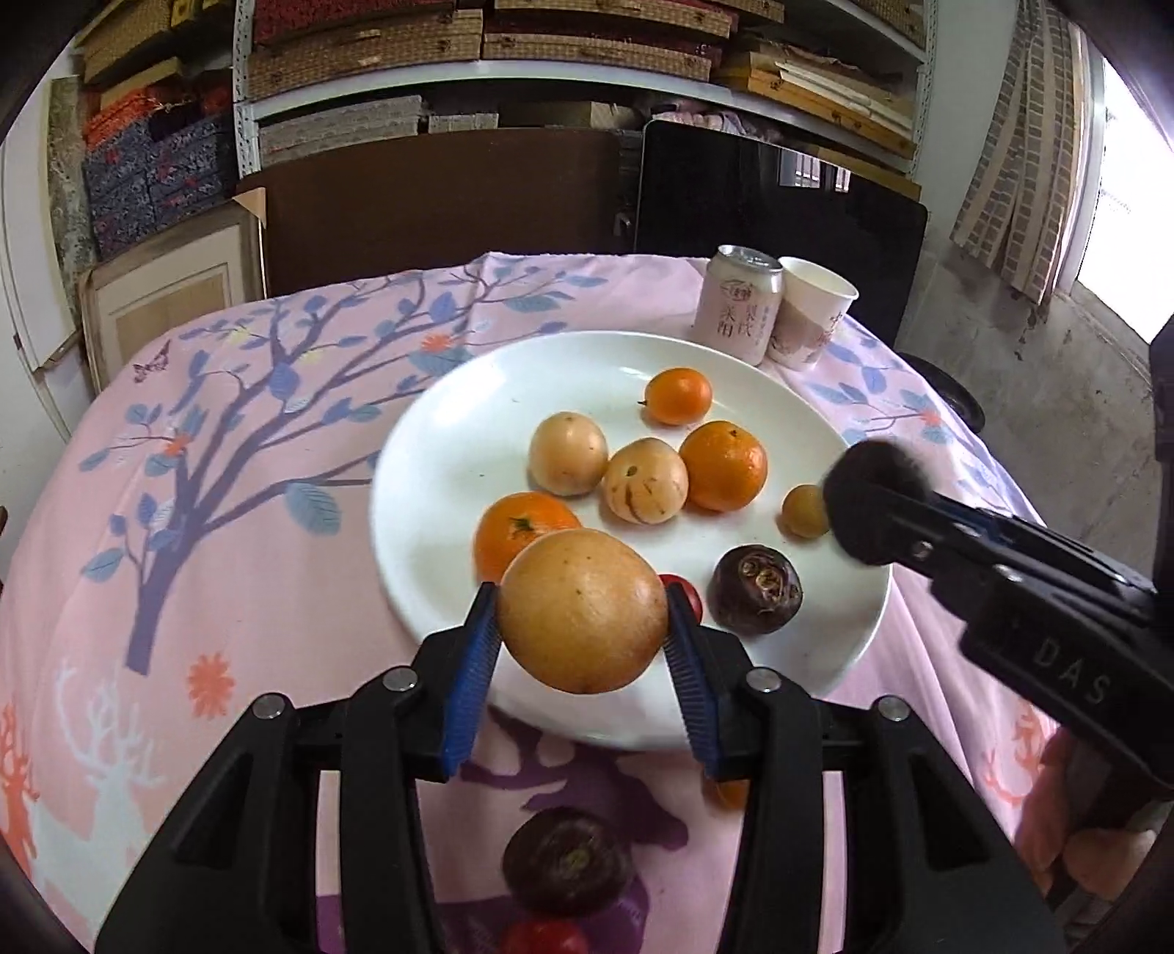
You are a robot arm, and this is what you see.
In terms of distance from the viewer, the paper cup is, compared with the dark brown fruit at x=756, y=594, farther.
Measured along the camera's axes, the move that sends the white plate at x=454, y=455 to where the dark brown fruit at x=756, y=594 is comes to 13.8 cm to the right, 6.0 cm down and 6.5 cm back.
compared to the paper cup, the white plate at x=454, y=455 is more to the left in this shot.
Sliding the paper cup over to the small fruit at x=646, y=481 would move it in the image in this vertical direction: down.
Measured against the white plate at x=454, y=455, the small fruit at x=646, y=481 falls to the right in the image.
Against the paper cup, in depth from the camera, the small fruit at x=646, y=481 is closer.
